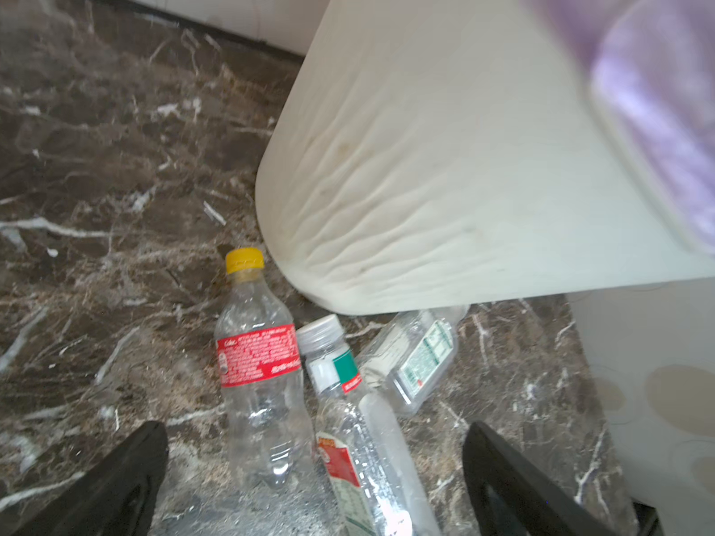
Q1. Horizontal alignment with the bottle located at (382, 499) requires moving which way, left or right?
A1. right

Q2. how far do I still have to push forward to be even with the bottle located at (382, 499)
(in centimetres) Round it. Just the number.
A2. 7

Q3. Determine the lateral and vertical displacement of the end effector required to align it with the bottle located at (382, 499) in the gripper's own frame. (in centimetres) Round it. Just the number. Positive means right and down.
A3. (5, 16)

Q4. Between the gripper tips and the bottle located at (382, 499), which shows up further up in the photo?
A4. the gripper tips

